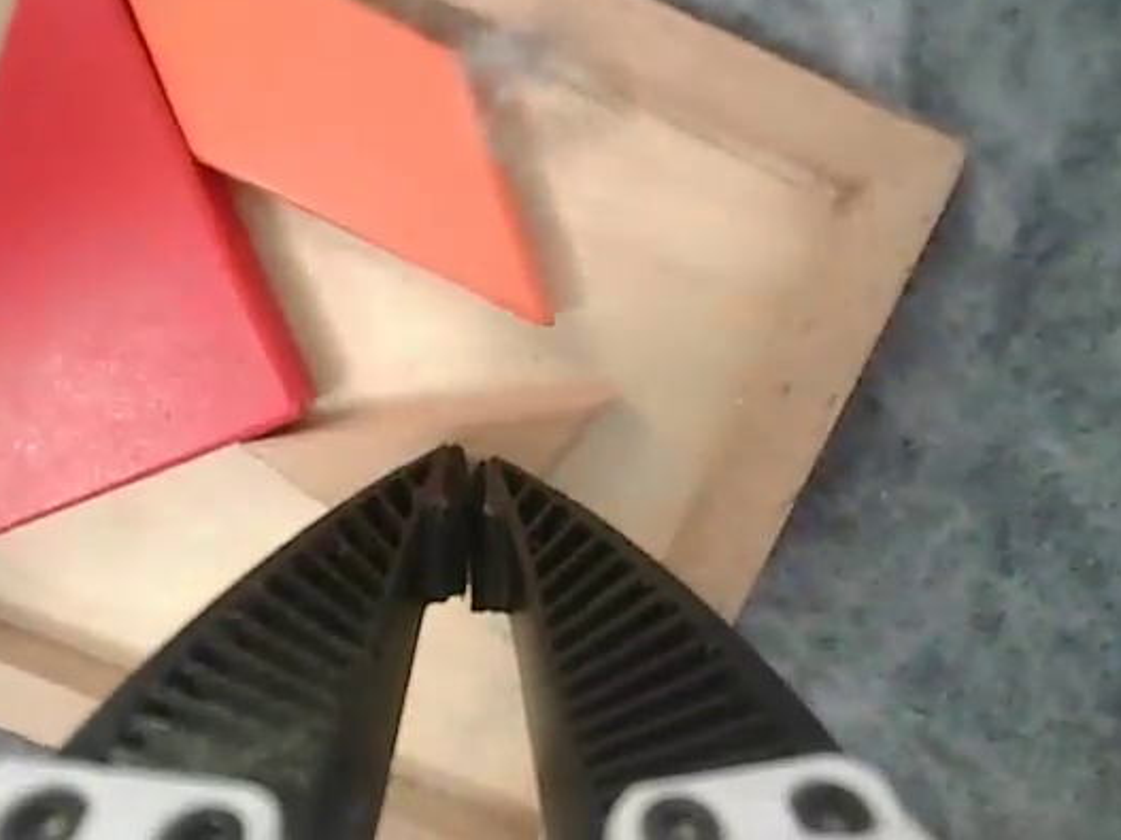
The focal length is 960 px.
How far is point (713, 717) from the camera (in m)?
0.084
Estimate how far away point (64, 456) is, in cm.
12.9
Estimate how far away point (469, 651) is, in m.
0.140
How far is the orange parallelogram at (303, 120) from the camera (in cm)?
12.0
